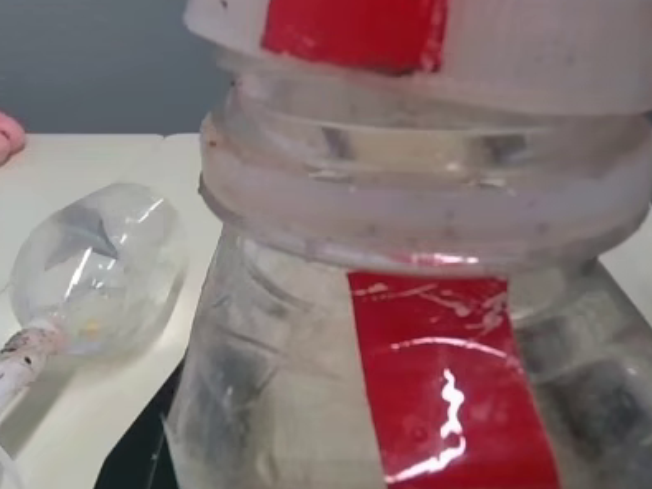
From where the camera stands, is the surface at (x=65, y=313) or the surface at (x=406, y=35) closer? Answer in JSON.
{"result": "surface at (x=406, y=35)"}
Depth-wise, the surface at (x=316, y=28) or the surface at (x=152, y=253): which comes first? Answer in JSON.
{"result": "surface at (x=316, y=28)"}
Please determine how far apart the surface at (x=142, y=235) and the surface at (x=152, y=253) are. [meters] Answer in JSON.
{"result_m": 0.012}
